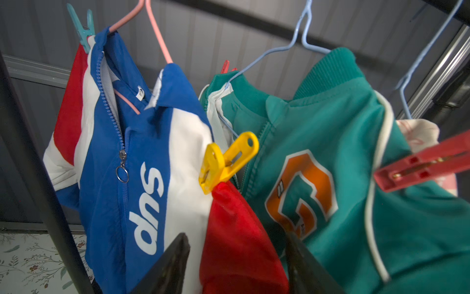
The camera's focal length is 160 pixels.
[INFO] the teal clothespin @ (84, 32) L/R of the gripper: left
[INFO] the yellow plastic clothespin @ (221, 174) in-plane TCP correction (centimeters): 1 to the left, 3 up
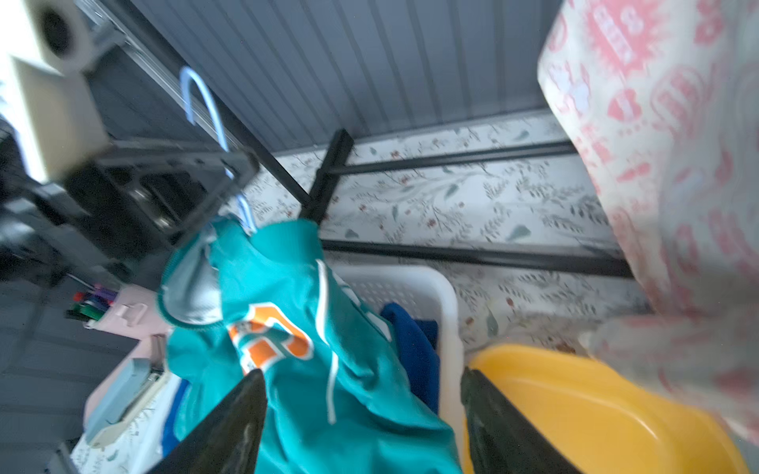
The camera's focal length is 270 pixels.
[INFO] the perforated white basket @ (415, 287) L/R of the gripper: right
[INFO] the yellow tub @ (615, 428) in-plane TCP correction (centimeters): 21 to the right, 15 down
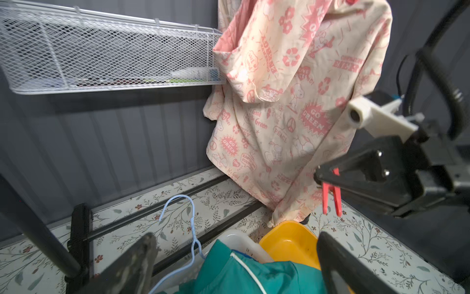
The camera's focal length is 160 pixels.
[INFO] the red clothespin @ (327, 187) L/R of the gripper: right
[INFO] the white laundry basket @ (67, 49) in-plane TCP correction (centimeters): 27 to the left, 10 up
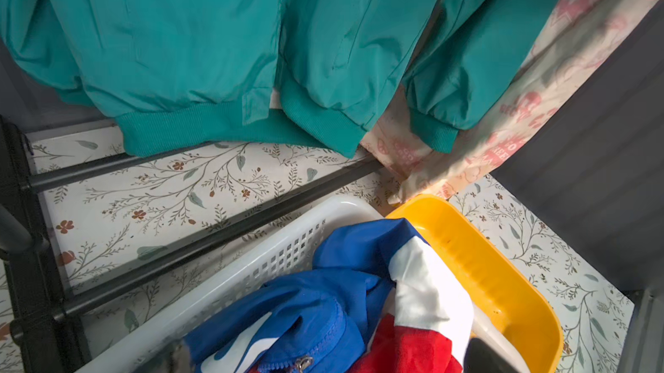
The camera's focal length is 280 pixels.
[INFO] the white perforated plastic basket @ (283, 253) L/R of the gripper: left
